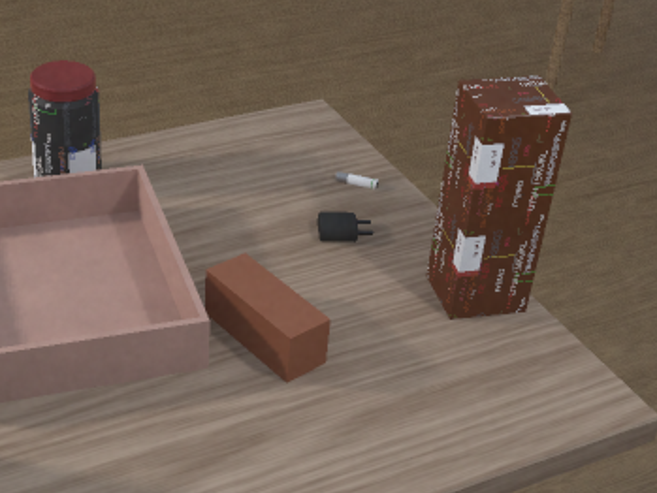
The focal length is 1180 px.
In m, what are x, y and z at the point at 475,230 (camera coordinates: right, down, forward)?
(0.126, -0.014, 1.027)

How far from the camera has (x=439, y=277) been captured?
1.098 metres

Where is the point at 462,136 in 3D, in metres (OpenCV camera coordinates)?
(0.113, -0.094, 1.017)

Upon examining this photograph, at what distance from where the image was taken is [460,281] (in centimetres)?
105.7

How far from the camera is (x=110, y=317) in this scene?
40.90 inches

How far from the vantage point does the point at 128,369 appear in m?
0.970

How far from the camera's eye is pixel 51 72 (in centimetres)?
114.7

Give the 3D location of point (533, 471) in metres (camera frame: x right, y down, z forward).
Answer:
(0.163, 0.179, 0.950)

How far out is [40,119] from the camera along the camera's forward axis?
114.1 cm

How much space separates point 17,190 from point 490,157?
17.73 inches

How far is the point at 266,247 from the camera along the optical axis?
45.32 inches

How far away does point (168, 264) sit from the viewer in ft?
3.508

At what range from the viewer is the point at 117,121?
8.560 feet
